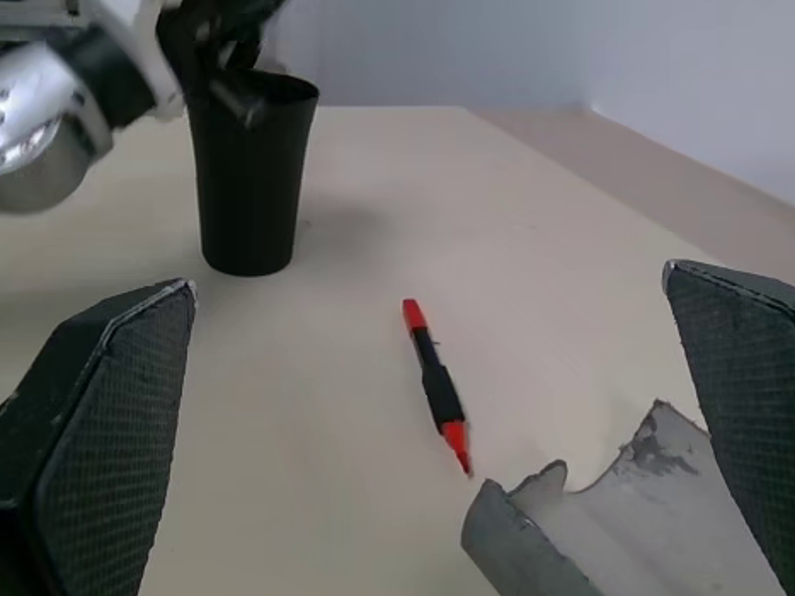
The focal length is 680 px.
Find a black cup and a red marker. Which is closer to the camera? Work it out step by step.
Black cup: at (257, 229), depth ≈ 41.6 cm
Red marker: at (438, 387), depth ≈ 34.1 cm
Comparison: 34.1 < 41.6
Answer: red marker
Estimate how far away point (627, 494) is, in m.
0.301
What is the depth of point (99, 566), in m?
0.066
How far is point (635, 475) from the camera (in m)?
0.302
